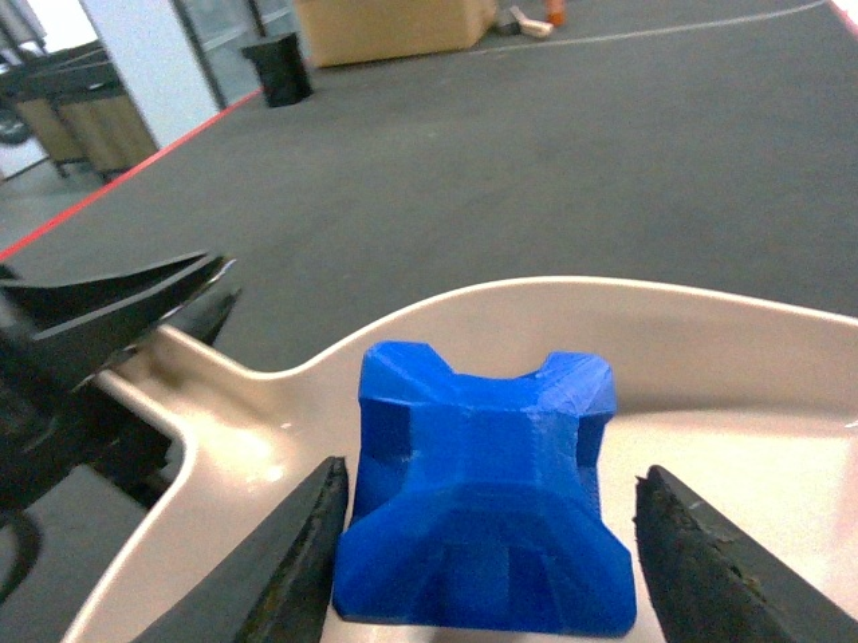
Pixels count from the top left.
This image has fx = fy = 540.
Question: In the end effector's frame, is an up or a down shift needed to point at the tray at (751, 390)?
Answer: Move the gripper down.

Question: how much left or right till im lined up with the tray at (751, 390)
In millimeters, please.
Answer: Probably 99 millimeters to the right.

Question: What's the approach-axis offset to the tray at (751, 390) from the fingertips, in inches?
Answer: About 3.0 inches.

